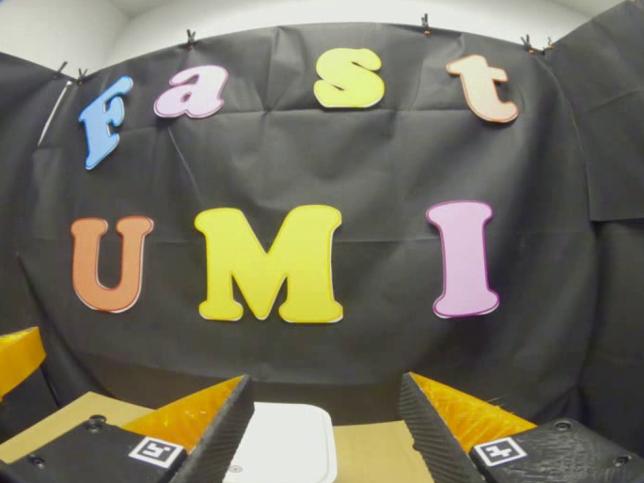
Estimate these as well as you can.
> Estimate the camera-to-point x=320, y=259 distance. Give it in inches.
26.6 inches
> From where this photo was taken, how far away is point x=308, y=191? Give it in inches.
27.4 inches
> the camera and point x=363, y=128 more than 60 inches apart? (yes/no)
no
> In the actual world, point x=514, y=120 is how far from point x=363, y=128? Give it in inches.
16.5 inches
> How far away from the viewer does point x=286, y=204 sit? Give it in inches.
27.3 inches
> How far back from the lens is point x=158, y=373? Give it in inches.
25.5 inches
